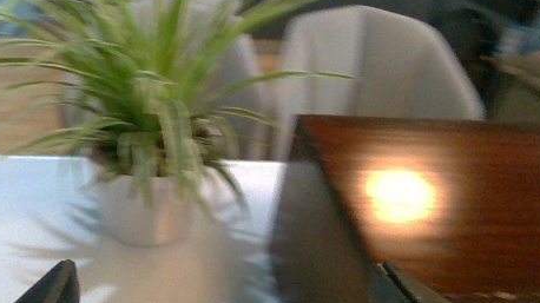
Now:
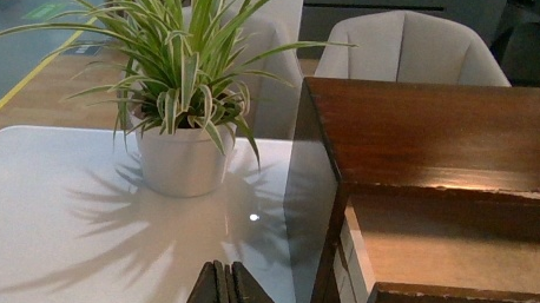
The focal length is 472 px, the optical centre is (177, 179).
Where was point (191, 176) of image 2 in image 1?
[161, 224]
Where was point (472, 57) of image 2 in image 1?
[435, 58]
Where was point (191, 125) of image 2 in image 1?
[163, 173]
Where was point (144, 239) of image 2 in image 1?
out of view
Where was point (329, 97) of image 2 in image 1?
[331, 147]
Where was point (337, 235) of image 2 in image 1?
out of view
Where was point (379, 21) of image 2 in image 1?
[338, 19]
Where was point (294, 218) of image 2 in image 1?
[287, 279]
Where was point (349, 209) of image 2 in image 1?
out of view
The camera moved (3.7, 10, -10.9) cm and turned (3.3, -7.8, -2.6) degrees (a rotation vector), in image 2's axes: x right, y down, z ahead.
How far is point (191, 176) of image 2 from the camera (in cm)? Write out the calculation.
In image 1: (161, 224)
Lens distortion: small
Without the rotation = (161, 224) rotated by (-3.3, 7.8, 2.6) degrees = (223, 253)
Disparity in y = 253 - 176 = 77 px
Pixels from centre = 253 - 179 = 74 px
Depth = (focal length × move down - pixels from centre × move ahead) / disparity = (472 × 10 - 74 × (-10.9)) / 77 = (4720 - (-806.6)) / 77 = 5526.6 / 77 = 71.8 cm
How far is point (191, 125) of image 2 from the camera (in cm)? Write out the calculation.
In image 1: (163, 173)
Lens distortion: small
Without the rotation = (163, 173) rotated by (-3.3, 7.8, 2.6) degrees = (227, 201)
Disparity in y = 201 - 125 = 76 px
Pixels from centre = 201 - 179 = 22 px
Depth = (focal length × move down - pixels from centre × move ahead) / disparity = (472 × 10 - 22 × (-10.9)) / 76 = (4720 - (-239.8)) / 76 = 4959.8 / 76 = 65.3 cm
